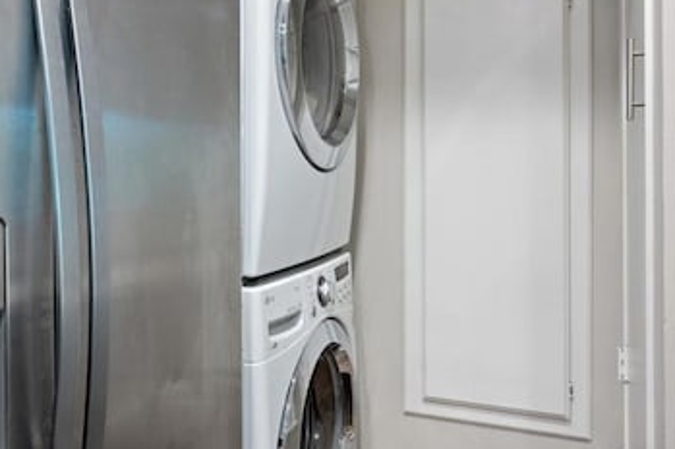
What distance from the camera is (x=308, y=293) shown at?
5.37ft

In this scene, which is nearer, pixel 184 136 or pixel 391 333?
pixel 184 136

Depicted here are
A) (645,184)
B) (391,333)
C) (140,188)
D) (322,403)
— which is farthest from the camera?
(391,333)

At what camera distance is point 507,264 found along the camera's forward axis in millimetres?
2146

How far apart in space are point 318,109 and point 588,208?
3.03 feet

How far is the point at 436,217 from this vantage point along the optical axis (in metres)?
2.23

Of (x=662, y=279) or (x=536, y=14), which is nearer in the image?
(x=662, y=279)

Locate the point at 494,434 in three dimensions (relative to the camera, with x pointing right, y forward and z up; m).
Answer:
(0.52, 2.20, -0.70)

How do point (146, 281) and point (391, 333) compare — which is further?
point (391, 333)

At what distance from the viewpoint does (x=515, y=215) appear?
213 cm

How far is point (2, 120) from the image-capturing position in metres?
0.76

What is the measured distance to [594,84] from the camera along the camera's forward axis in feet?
6.66

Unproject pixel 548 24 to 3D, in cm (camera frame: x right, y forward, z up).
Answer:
(67, 206, 64)

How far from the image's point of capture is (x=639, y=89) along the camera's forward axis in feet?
5.28

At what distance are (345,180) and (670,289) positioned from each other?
972 mm

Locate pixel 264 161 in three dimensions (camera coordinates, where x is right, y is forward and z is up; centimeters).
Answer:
(-16, 138, 14)

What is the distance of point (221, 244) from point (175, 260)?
168mm

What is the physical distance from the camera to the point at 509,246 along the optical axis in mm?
2143

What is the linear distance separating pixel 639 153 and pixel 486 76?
76 centimetres

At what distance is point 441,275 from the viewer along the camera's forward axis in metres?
2.23

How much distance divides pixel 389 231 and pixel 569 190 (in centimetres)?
61

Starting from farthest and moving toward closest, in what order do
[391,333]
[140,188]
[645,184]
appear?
[391,333] > [645,184] > [140,188]

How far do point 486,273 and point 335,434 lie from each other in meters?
0.72
